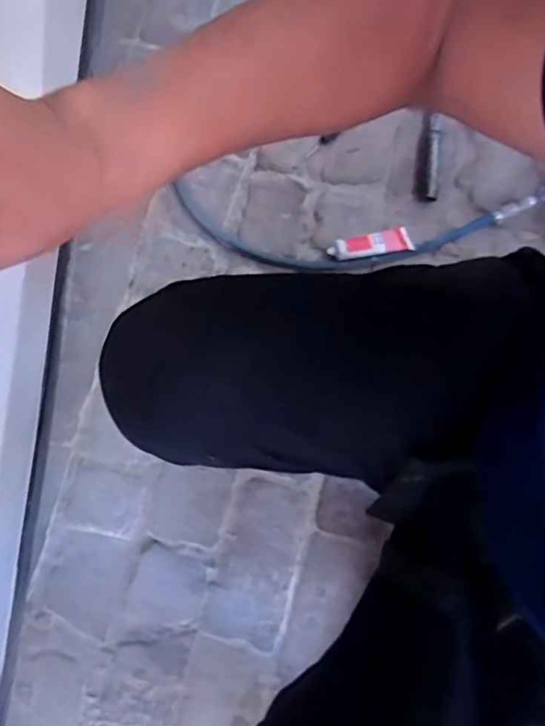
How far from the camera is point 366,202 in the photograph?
3.166 feet

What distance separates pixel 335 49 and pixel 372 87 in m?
0.037

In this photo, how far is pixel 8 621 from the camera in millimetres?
608

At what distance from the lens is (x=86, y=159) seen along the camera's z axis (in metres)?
0.280

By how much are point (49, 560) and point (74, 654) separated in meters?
0.141

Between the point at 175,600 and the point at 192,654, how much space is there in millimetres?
81

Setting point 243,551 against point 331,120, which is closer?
point 331,120

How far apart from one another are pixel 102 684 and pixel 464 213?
3.105 feet

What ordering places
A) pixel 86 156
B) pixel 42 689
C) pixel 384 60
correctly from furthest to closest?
pixel 42 689
pixel 384 60
pixel 86 156

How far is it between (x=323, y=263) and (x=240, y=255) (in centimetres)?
14.3

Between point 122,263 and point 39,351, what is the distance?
0.381m

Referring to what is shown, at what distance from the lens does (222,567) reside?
0.910 meters

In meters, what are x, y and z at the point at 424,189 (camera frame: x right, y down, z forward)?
(0.264, -0.303, 0.962)

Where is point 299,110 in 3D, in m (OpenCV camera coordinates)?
(0.016, -0.156, 0.338)

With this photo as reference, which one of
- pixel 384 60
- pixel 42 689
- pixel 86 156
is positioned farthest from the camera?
pixel 42 689

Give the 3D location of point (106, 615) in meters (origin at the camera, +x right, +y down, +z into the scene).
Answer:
(-0.252, 0.380, 0.910)

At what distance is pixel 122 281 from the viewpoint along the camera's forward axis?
96.0 centimetres

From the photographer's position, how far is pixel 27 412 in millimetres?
616

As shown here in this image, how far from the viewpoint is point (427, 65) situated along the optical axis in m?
0.329

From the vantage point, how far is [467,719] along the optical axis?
474 mm

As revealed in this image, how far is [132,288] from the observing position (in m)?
0.951

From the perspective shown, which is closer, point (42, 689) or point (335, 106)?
point (335, 106)
